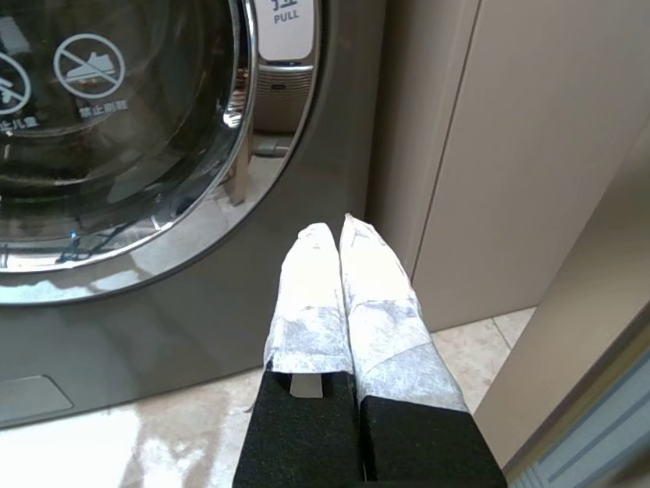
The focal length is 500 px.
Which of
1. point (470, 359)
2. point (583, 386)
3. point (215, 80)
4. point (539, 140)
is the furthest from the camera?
point (470, 359)

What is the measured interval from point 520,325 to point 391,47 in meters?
0.576

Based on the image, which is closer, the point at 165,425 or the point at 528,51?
the point at 528,51

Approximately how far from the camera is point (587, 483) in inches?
11.01

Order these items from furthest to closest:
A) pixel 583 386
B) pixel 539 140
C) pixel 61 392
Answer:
pixel 61 392 → pixel 539 140 → pixel 583 386

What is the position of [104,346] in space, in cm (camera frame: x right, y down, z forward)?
(-29.6, 13.6, 66.1)

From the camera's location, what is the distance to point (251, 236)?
600mm

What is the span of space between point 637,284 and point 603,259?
1.8cm

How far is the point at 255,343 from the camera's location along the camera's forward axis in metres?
0.775

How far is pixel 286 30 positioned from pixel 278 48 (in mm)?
16

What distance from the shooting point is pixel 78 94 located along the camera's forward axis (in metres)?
0.418

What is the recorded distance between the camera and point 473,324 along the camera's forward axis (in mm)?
911

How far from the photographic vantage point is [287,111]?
1.603 ft

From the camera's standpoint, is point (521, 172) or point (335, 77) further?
point (521, 172)

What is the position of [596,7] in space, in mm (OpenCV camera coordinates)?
(254, -222, 498)

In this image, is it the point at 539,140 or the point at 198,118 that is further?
the point at 539,140

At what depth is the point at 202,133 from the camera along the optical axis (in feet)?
1.616

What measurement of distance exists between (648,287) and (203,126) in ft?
1.309

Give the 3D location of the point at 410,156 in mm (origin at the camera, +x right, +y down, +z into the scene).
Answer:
(98, -103, 607)

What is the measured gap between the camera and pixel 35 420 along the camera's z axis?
0.751 m

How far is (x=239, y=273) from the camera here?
25.27 inches

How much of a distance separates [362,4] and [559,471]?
1.279 ft

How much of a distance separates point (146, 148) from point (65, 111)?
0.078 m
